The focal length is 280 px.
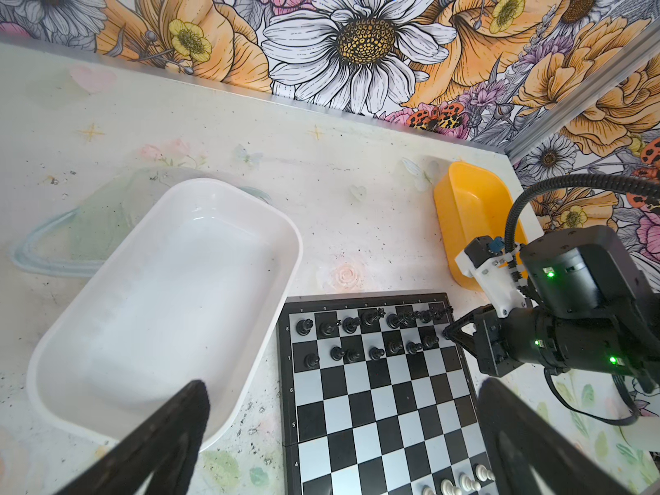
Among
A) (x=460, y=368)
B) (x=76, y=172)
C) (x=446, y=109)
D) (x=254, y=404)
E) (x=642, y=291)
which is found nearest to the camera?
(x=642, y=291)

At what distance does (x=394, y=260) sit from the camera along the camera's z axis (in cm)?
47.1

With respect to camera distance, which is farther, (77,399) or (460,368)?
(460,368)

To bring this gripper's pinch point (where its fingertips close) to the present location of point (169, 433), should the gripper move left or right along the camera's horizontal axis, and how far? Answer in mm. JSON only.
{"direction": "left", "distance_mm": 46}

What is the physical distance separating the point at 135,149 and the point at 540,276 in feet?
1.655

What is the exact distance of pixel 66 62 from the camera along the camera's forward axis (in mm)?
411

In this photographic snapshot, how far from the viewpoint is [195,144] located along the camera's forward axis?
0.429 metres

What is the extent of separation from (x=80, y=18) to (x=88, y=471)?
58.9 centimetres

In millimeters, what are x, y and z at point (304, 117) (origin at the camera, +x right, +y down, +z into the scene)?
(-48, -236, 534)

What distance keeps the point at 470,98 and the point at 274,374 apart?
0.677 meters

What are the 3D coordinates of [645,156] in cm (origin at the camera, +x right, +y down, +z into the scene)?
(67.5, -18.2, 55.0)

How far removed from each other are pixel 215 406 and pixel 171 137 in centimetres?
34.8

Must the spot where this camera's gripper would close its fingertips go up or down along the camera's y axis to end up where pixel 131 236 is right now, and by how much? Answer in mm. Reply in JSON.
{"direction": "up", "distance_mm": 58}

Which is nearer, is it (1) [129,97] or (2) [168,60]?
(1) [129,97]

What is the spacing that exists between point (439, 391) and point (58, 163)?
56.1 centimetres

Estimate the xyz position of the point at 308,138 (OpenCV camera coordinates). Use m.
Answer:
(-0.038, -0.191, 0.516)

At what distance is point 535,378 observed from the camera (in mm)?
477

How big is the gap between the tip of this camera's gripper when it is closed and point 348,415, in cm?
27.6

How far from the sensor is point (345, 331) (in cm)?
37.3

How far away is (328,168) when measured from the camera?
1.651 feet

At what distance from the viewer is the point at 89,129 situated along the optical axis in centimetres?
38.4

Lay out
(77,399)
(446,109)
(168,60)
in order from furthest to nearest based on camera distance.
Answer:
1. (446,109)
2. (168,60)
3. (77,399)

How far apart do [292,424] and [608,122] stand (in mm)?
880

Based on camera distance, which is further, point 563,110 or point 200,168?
point 563,110

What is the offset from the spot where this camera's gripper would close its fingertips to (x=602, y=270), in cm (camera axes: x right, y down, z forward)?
(21.6, -3.0, 11.7)

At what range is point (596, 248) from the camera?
0.688ft

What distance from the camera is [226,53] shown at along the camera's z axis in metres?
0.477
